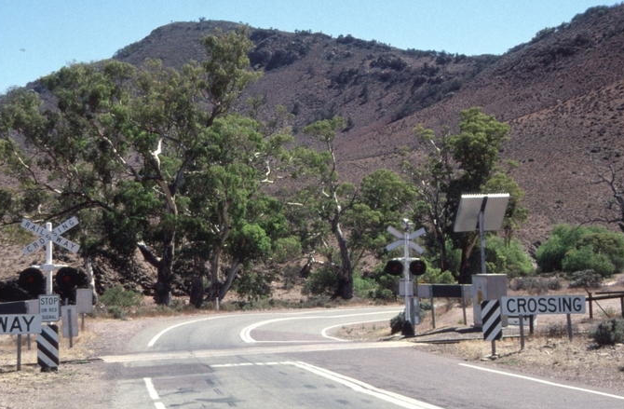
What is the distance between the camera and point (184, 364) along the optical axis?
16169 mm

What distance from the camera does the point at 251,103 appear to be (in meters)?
48.8

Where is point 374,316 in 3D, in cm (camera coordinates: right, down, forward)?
(299, 533, 3516)

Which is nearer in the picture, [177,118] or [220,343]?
[220,343]

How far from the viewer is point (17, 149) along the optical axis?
4461 cm

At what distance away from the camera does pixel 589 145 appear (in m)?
57.3

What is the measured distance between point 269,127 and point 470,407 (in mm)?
39310

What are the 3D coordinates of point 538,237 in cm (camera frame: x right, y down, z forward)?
(1815, 260, 5919)

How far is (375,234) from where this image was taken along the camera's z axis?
4991 centimetres

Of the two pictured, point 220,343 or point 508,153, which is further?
point 508,153

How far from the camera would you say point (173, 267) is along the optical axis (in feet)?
152

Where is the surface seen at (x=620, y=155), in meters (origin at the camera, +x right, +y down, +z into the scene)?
(21.79, -3.49, 52.22)

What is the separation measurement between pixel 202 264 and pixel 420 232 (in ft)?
83.2

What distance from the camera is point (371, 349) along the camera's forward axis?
1888 cm

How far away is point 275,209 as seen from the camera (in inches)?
1820

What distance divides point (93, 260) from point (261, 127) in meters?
15.2

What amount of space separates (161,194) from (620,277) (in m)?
27.3

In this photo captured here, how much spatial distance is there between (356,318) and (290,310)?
847 cm

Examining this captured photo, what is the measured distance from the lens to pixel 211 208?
146 ft

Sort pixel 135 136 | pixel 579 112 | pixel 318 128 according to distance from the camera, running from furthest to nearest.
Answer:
1. pixel 579 112
2. pixel 318 128
3. pixel 135 136

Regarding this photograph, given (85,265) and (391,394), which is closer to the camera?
(391,394)

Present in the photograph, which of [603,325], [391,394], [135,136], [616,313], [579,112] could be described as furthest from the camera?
[579,112]

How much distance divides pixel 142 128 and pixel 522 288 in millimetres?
22981
